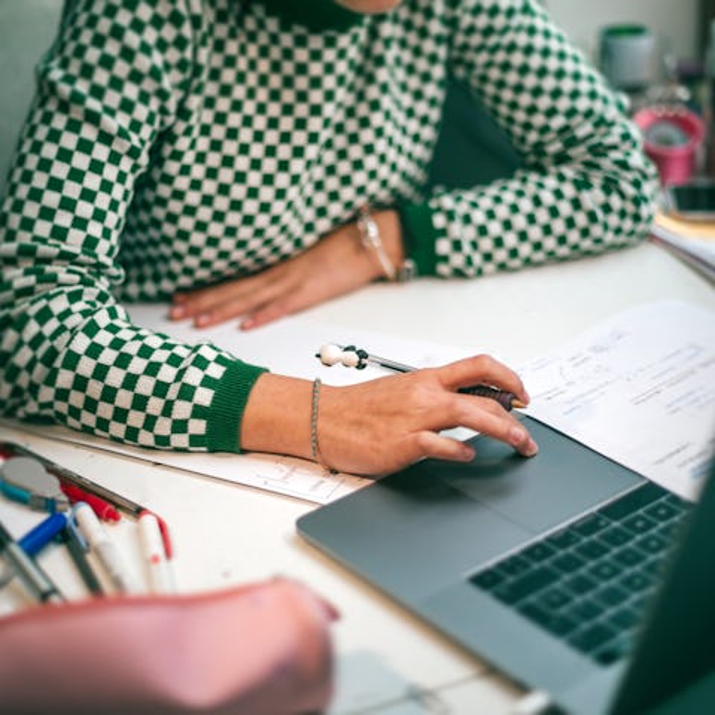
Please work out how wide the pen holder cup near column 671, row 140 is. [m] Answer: 0.09 metres
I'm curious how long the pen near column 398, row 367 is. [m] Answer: 0.17 metres
